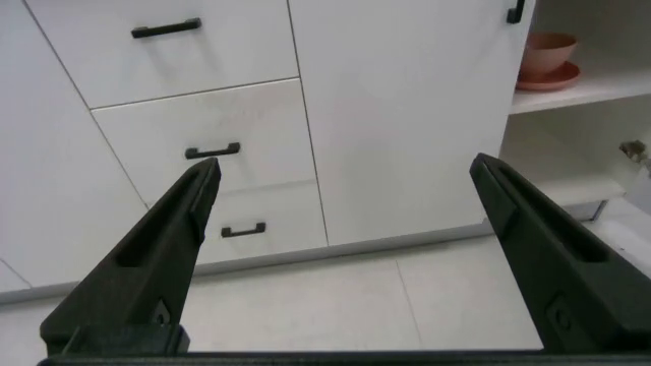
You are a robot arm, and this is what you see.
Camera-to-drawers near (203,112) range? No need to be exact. 0.58 metres
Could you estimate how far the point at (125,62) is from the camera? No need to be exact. 0.53 metres
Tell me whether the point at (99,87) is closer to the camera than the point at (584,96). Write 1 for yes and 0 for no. 1
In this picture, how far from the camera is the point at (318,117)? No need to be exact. 0.60 metres
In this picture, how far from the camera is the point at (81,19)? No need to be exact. 0.50 metres
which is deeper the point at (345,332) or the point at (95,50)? the point at (345,332)
